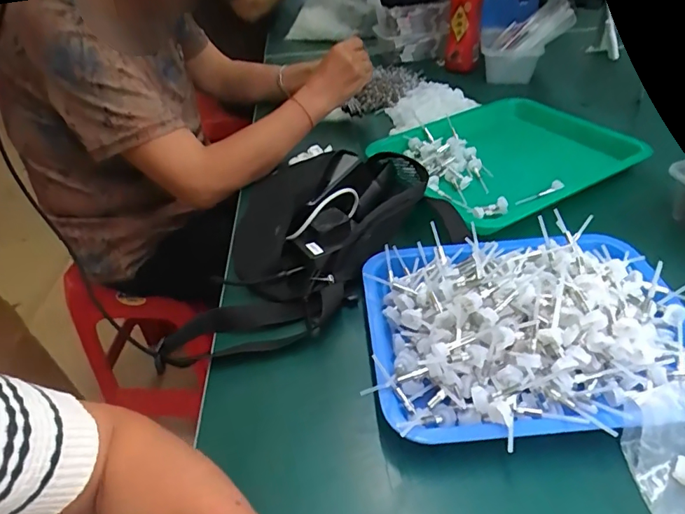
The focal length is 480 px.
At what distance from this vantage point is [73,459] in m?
0.282

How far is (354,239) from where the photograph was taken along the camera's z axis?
1.639 ft

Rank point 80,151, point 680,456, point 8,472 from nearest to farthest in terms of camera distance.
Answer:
point 8,472, point 680,456, point 80,151

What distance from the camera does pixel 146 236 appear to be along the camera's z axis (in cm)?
82.9

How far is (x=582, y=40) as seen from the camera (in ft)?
3.027

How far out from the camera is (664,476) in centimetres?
33.1

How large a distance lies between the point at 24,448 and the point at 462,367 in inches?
11.65

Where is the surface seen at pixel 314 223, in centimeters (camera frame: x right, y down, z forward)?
(-3.0, -3.6, 51.9)

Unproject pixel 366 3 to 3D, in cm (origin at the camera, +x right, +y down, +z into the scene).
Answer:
(6.1, -64.2, 120.5)

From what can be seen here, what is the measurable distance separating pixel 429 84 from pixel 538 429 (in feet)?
2.461

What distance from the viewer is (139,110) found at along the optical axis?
0.647 m

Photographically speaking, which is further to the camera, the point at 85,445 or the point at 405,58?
the point at 405,58

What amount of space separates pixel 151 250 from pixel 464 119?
1.897ft

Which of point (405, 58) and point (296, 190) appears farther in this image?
point (405, 58)

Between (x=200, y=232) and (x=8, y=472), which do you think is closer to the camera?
(x=8, y=472)

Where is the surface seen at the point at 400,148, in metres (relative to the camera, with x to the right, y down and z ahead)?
(0.088, -0.165, 0.719)

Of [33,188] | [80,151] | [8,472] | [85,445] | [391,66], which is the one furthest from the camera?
[391,66]

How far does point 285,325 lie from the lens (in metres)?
0.481

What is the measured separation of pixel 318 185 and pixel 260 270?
12.8 centimetres

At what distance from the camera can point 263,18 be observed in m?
1.338

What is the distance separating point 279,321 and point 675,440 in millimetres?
339

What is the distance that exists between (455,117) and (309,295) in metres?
0.450

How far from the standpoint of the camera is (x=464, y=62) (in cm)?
102.4
